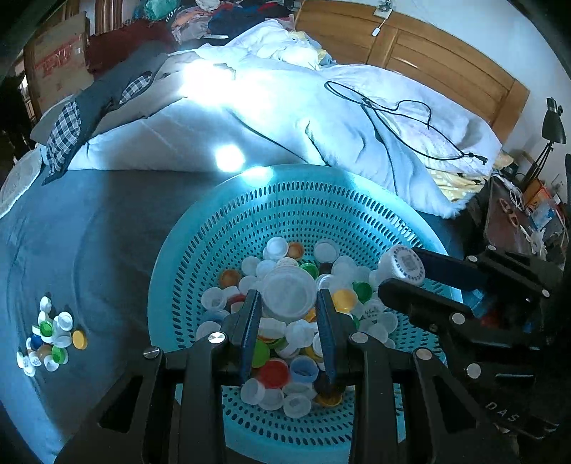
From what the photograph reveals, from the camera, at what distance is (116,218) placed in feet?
1.104

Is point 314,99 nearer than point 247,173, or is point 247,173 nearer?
point 247,173

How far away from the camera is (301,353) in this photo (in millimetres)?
226

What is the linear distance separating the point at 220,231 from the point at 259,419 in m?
0.226

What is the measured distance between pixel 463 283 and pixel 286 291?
4.41 inches

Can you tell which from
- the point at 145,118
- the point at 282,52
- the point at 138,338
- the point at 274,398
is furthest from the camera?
the point at 282,52

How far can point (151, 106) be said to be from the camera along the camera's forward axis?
0.466 m

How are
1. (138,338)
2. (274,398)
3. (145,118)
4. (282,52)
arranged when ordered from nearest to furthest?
1. (274,398)
2. (138,338)
3. (145,118)
4. (282,52)

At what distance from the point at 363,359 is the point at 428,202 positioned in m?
0.463

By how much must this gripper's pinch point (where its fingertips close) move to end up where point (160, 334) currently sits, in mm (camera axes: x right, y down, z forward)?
(-112, 49, 30)

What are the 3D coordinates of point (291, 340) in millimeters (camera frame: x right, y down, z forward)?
(6, 107, 220)

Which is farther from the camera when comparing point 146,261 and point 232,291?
point 146,261

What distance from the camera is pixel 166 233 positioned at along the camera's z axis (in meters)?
0.338

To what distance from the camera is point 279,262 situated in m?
0.316

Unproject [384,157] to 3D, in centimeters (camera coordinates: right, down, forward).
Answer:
(20.9, -17.9, 40.8)

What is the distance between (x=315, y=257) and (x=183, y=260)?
7.90 inches

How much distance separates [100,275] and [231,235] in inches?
9.87

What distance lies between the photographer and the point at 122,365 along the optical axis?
0.654 feet

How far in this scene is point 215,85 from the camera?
0.545 meters

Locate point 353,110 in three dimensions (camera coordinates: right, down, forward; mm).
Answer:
(165, -318, 448)

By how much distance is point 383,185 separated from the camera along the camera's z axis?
427 millimetres

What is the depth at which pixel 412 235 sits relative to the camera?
27.9 centimetres

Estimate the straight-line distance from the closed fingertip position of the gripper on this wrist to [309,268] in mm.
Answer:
195

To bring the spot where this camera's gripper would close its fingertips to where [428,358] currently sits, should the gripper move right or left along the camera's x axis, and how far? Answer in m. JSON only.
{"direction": "right", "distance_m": 0.054}

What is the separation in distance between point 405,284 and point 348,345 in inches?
1.93

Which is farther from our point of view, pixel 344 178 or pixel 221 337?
pixel 344 178

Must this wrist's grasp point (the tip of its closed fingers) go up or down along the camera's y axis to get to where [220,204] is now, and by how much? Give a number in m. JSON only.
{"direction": "up", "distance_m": 0.080}
